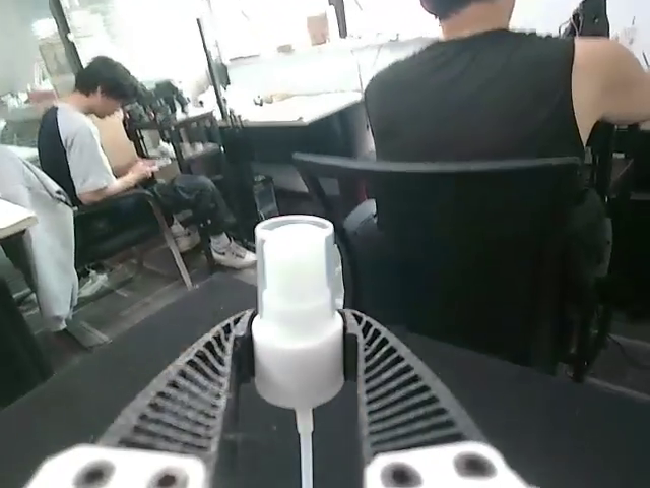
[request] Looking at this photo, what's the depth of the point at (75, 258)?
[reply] 184 cm
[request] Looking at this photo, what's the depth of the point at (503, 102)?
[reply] 67 cm
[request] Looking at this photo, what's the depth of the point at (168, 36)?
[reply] 286 cm
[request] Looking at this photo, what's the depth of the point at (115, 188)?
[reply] 182 cm
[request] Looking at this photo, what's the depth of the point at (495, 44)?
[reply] 68 cm
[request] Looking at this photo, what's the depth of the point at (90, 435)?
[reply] 52 cm
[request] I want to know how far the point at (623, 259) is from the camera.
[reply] 137 cm
